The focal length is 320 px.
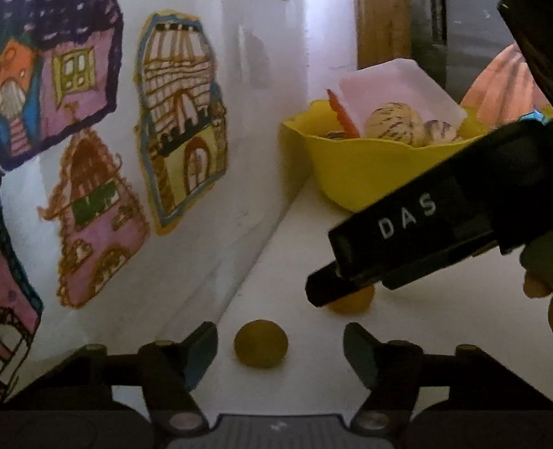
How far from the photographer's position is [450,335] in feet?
0.579

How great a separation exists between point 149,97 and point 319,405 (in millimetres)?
164

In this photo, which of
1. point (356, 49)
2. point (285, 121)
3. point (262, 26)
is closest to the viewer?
point (262, 26)

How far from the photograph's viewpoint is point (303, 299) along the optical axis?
0.217 metres

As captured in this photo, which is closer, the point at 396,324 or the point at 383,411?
the point at 383,411

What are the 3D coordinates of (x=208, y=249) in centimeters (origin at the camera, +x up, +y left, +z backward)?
(-1.5, 4.0, -18.5)

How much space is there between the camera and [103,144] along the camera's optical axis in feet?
0.304

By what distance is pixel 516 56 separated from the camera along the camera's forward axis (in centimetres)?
44.0

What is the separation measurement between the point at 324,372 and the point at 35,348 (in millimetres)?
143

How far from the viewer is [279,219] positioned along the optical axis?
0.327 metres

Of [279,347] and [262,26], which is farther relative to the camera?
[262,26]

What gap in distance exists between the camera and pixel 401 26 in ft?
1.110

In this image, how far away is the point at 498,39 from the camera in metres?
0.439

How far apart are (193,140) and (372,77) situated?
0.696 ft

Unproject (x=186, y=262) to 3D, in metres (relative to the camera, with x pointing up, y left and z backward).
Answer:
(-0.019, 0.046, -0.157)

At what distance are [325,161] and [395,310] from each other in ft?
0.474

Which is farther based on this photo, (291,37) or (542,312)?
(291,37)

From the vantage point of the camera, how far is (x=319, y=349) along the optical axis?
17.7cm

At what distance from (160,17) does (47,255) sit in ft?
0.358

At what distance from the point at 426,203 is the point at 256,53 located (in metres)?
0.207

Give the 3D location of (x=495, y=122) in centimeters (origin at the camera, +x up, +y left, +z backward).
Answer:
(22.2, -44.9, -52.2)

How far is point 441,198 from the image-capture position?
9.0cm

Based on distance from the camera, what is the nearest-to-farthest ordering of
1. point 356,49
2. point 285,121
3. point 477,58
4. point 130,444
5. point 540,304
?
1. point 130,444
2. point 540,304
3. point 285,121
4. point 356,49
5. point 477,58
